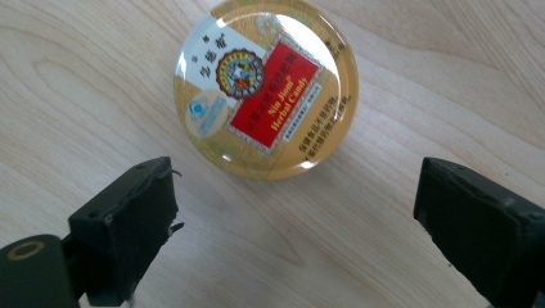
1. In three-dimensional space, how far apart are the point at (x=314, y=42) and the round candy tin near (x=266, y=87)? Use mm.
About 24 millimetres, straight-line.
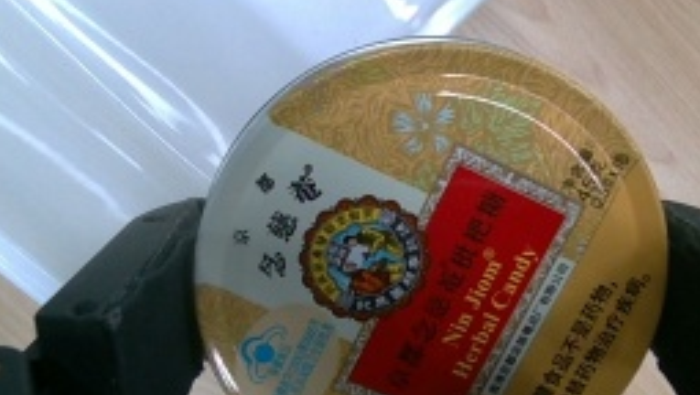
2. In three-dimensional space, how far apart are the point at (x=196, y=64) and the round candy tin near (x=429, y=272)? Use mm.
About 195 millimetres, straight-line.
